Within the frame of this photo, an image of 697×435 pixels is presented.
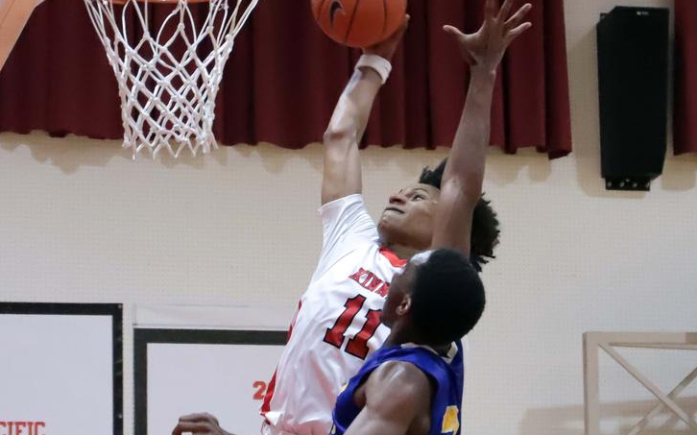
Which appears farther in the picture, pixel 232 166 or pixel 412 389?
pixel 232 166

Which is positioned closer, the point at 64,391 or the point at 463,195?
the point at 463,195

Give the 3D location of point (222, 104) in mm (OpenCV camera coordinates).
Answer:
(-643, -577, 12018)

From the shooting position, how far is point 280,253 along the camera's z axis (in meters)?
12.3

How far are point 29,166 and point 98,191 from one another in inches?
14.7

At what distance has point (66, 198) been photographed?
11865mm

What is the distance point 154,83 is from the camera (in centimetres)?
1155

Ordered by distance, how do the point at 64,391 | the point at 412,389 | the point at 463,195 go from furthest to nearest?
the point at 64,391 > the point at 463,195 > the point at 412,389

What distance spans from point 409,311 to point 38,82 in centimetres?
642

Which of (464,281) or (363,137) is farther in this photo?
(363,137)

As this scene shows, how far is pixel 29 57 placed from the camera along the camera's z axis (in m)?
11.6

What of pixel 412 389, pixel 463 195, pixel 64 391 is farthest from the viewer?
pixel 64 391

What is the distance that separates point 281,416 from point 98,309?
4746mm

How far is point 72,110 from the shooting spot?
11622mm

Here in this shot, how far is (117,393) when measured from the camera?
11.7 metres

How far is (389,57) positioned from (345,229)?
0.87 metres

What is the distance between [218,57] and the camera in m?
8.72

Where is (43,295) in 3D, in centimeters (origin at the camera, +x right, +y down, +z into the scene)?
(-152, 39, 1171)

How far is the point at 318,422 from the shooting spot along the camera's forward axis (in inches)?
274

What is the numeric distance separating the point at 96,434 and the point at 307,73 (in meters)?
2.17

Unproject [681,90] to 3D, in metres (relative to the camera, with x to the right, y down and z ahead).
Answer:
(1.83, -0.70, 13.01)

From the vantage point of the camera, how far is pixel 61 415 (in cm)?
1151

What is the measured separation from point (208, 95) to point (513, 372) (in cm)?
424
